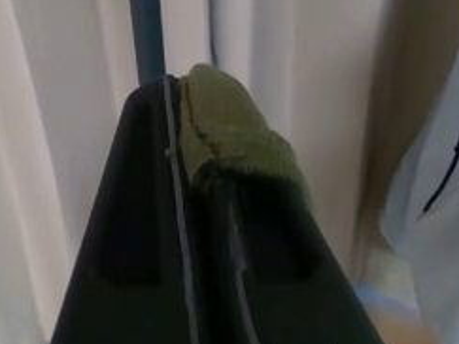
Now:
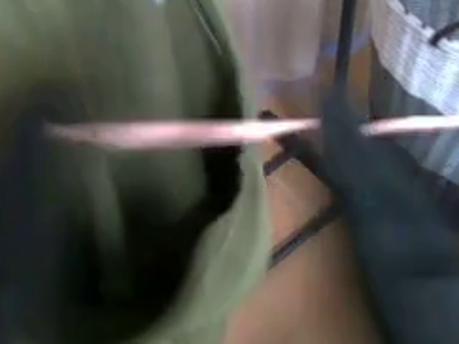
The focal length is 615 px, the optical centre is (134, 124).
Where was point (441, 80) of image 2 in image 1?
out of view
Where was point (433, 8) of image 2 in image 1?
out of view
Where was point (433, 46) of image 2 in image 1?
out of view
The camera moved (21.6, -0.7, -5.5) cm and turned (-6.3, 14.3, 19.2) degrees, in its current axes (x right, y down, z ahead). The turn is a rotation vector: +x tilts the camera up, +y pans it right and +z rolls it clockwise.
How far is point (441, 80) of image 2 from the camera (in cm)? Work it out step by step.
Match in image 1: out of view, so can't triangulate
Estimated depth ≈ 92.6 cm
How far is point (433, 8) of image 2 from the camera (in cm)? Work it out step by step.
Match in image 1: out of view, so can't triangulate
Estimated depth ≈ 116.5 cm
